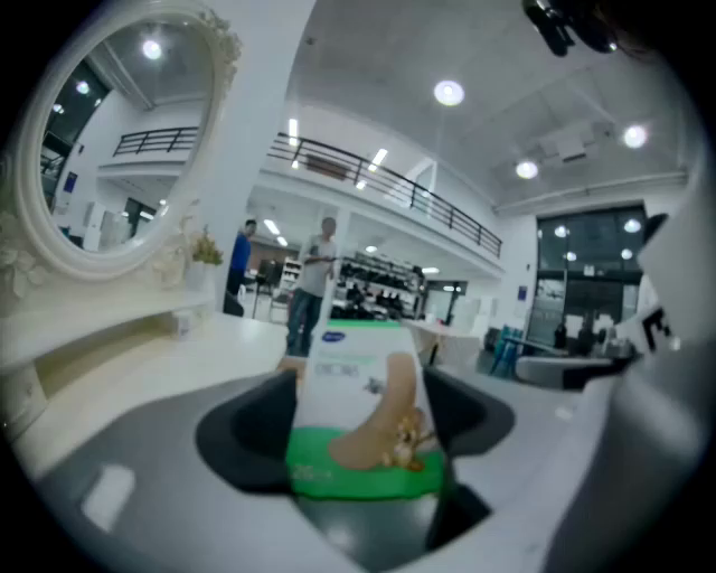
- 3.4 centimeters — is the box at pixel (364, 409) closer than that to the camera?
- No
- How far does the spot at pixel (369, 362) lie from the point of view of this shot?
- Around 9.3 centimeters
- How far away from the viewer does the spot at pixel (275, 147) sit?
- Around 237.9 centimeters
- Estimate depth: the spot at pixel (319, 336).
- Around 10.5 centimeters
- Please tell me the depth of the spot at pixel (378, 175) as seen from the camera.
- Around 314.0 centimeters
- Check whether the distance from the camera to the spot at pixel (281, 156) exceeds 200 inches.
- No
